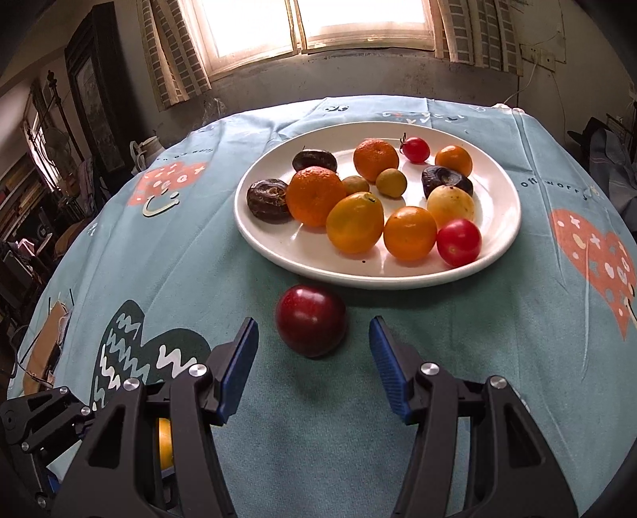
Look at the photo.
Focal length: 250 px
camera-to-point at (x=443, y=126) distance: 27.8 centimeters
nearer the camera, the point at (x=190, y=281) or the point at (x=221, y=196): the point at (x=190, y=281)
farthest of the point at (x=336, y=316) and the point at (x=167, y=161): the point at (x=167, y=161)
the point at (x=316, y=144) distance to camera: 27.8 centimeters
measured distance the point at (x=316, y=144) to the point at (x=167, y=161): 35.0 centimeters
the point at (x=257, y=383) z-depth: 12.8 centimeters
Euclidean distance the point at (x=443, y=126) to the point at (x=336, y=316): 32.0 centimeters
